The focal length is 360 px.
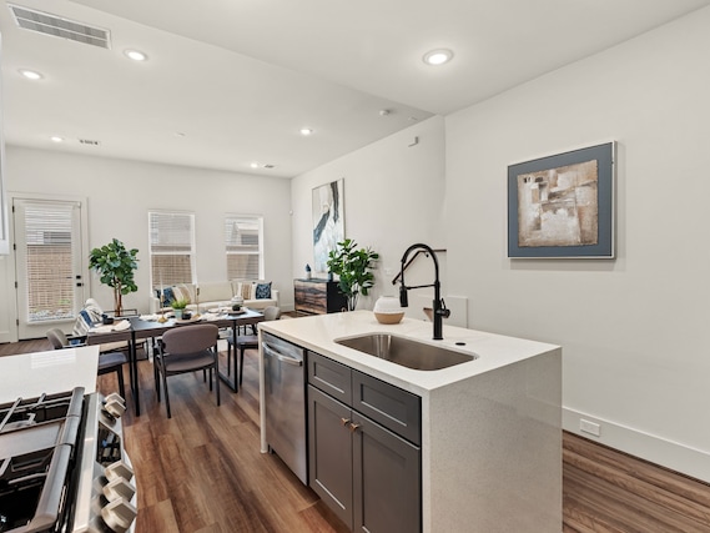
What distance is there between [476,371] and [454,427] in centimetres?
23

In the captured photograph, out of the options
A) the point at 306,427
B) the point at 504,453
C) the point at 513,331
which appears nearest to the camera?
the point at 504,453

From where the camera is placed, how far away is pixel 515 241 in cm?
301

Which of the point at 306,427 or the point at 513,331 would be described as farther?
the point at 513,331

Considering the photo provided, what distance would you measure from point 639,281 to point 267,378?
256 cm

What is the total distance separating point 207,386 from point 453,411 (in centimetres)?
330

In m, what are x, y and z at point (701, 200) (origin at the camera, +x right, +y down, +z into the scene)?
(2.05, -0.39, 2.12)

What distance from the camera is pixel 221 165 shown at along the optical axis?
22.5 feet

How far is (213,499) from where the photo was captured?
2.05 metres

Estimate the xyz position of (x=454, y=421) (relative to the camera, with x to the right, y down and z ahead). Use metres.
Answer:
(0.36, 0.55, 1.29)

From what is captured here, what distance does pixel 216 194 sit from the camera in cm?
729

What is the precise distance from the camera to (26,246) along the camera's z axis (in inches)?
227

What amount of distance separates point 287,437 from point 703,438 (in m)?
2.50

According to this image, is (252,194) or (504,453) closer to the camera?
(504,453)

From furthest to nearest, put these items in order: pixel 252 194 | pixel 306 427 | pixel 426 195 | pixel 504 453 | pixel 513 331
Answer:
pixel 252 194 > pixel 426 195 > pixel 513 331 > pixel 306 427 > pixel 504 453

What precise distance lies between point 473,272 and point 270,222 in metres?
5.55

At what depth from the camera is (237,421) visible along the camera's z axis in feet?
9.92

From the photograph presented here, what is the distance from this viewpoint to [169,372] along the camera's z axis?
312cm

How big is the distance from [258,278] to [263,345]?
5764mm

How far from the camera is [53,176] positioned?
5895mm

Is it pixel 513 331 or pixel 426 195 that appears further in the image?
pixel 426 195

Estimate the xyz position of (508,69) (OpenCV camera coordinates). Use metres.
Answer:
(1.18, -1.51, 2.75)

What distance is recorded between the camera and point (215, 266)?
7322 mm
